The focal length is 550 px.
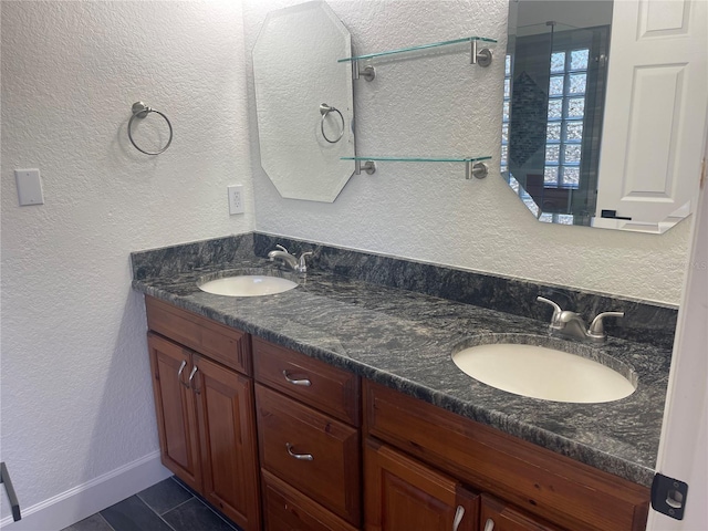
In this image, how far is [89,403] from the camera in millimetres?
2004

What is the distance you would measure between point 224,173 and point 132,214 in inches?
16.5

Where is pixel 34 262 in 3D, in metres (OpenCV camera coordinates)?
(-1.05, -0.01, 1.80)

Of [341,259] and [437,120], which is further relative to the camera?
[341,259]

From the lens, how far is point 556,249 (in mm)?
1478

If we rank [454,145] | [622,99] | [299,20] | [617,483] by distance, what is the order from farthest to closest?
[299,20] → [454,145] → [622,99] → [617,483]

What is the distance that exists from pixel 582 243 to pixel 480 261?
12.2 inches

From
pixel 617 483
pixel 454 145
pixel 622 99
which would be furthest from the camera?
pixel 454 145

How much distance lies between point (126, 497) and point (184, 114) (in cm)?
151

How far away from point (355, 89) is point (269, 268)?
78cm

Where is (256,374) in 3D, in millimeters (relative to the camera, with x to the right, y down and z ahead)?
(-290, 323, 1619)

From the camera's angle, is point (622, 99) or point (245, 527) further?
point (245, 527)

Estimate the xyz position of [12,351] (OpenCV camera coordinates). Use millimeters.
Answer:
(-1121, 282, 1797)

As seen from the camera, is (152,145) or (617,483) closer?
(617,483)

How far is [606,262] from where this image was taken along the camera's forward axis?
1.39 metres

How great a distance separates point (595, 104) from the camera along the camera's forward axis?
1.32m

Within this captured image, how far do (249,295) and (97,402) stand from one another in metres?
0.70

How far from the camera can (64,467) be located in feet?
6.48

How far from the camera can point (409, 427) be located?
121cm

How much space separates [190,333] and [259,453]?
1.51 ft

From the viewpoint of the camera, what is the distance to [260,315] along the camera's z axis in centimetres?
161

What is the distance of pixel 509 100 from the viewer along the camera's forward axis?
4.90 feet

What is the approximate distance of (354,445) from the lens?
4.43 feet
